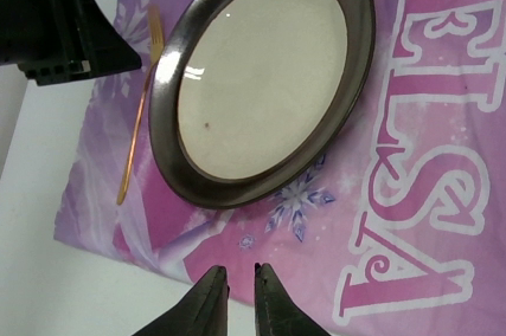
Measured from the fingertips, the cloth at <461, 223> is 16.5 centimetres away.
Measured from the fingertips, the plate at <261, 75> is 26.9 centimetres away.
